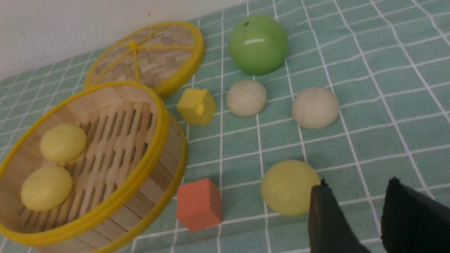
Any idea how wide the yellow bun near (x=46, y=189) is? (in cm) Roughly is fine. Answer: Roughly 6 cm
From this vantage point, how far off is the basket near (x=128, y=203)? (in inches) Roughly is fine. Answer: Roughly 13 in
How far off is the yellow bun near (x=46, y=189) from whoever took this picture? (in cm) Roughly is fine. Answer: Roughly 36 cm
